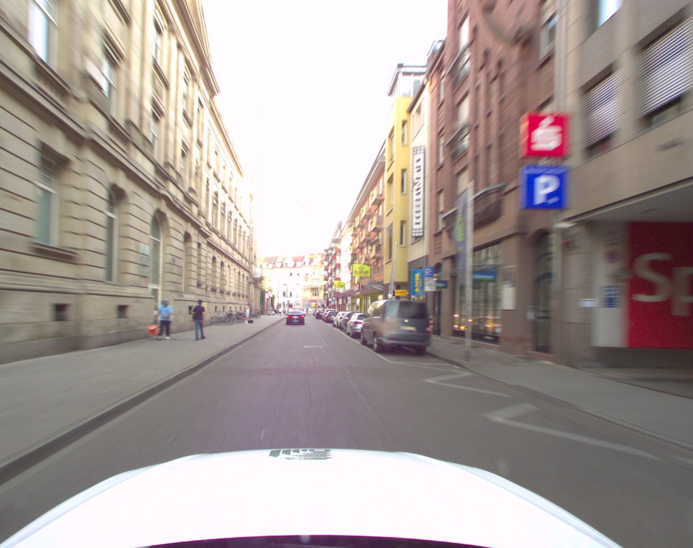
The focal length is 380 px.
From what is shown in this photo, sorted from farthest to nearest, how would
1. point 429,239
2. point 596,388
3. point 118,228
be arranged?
point 429,239, point 118,228, point 596,388

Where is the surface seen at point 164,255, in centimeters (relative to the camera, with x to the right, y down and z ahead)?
(-939, -96, 1832)

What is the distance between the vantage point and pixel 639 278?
38.4 ft

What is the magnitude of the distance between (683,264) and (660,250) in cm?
73

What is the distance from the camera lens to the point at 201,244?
2536 cm

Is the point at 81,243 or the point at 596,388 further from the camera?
the point at 81,243

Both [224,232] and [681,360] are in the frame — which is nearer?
[681,360]

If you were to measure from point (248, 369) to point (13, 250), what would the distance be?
20.9ft

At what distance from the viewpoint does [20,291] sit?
802 centimetres

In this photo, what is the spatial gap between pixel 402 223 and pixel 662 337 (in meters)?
19.4

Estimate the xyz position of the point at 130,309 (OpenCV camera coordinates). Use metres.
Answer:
(-8.26, 1.29, 13.30)

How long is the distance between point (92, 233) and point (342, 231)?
2292 inches

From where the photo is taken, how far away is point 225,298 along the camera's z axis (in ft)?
120

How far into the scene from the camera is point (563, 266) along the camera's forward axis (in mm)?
12171

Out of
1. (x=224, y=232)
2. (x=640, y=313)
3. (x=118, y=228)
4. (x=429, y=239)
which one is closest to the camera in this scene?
(x=640, y=313)

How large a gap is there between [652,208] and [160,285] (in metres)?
18.6

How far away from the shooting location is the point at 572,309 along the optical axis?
11786 mm

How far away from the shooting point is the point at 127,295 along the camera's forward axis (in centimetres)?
1304

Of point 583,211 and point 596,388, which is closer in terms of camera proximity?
point 596,388

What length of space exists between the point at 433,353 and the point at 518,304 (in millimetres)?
3281

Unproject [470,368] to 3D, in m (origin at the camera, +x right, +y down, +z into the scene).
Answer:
(3.42, 2.68, 11.14)

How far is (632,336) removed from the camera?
11.5 metres

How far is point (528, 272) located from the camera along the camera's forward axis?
13.9 m
